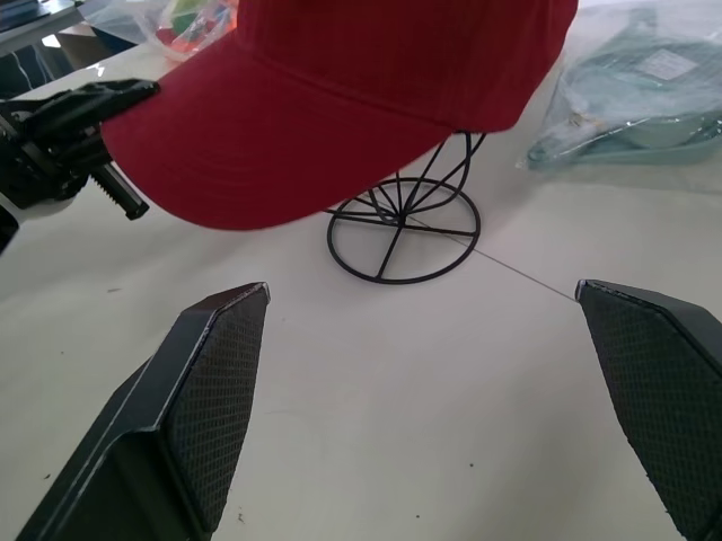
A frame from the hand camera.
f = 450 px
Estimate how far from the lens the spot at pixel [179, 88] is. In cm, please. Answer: 21
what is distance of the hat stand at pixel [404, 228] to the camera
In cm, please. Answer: 37
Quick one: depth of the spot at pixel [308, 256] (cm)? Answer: 37
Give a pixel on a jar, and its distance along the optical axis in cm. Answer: Not found.
